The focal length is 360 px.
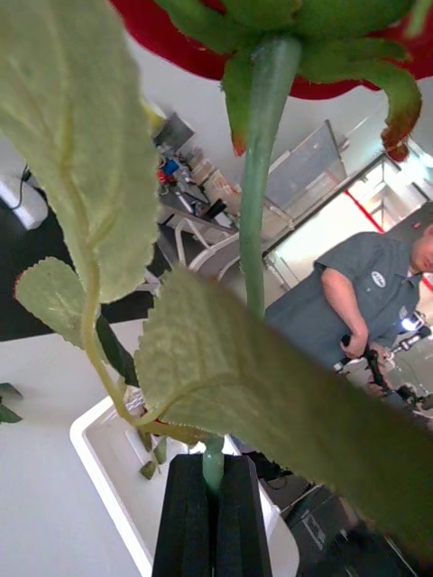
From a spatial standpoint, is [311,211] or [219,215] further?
[311,211]

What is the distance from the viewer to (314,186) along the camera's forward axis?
185.42 inches

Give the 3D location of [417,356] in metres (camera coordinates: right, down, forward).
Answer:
(2.714, 0.912, 4.704)

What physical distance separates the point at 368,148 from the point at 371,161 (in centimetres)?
57.3

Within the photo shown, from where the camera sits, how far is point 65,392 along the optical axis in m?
0.664

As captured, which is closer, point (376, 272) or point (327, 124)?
point (376, 272)

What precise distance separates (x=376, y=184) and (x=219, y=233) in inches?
155.02

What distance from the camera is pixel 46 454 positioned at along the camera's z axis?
562mm

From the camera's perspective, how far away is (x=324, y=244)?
5645 millimetres

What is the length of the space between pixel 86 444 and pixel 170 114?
7.747 ft

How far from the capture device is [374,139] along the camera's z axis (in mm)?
4693

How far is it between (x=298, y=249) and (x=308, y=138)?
2.356 m

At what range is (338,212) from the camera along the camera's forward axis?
5.526 m

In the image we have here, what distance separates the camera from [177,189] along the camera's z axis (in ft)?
7.379

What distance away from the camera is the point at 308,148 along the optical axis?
12.349 ft

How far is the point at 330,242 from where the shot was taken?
18.449 feet

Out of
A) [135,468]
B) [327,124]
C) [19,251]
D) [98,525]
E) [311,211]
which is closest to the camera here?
[98,525]

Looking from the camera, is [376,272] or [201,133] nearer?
[376,272]

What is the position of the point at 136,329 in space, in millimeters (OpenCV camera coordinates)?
(-210, 111, 958)

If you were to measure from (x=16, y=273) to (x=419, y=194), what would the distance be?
563.2cm

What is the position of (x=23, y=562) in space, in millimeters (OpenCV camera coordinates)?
(-246, 354, 453)

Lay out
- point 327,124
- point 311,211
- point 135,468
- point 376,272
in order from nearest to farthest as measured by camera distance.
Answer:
1. point 135,468
2. point 376,272
3. point 327,124
4. point 311,211

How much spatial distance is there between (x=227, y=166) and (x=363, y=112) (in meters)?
1.853
